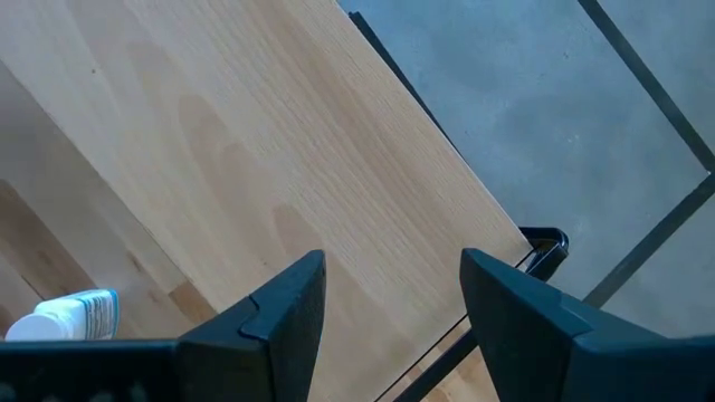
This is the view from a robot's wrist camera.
[request] Along the approach axis only, how far from the fingertips to the white cap? Round it.
[reply] 5 inches
[request] need to line the fingers up with the white-capped bottle, which way, left or right?
(A) left
(B) right
[reply] A
[request] Give me the in-plane correction for aiming the gripper at the white cap.
(A) right 10 inches / down 5 inches
(B) left 10 inches / up 5 inches
(C) left 10 inches / down 5 inches
(D) right 10 inches / up 5 inches
[reply] C
[request] Should the arm shift up or down, in the image from its camera, to be aimed at the white-capped bottle?
(A) down
(B) up
[reply] A
[request] Along the gripper's forward direction, how far do the fingertips have left to the white-capped bottle?
(A) 6 inches
(B) 10 inches
(C) 17 inches
[reply] A
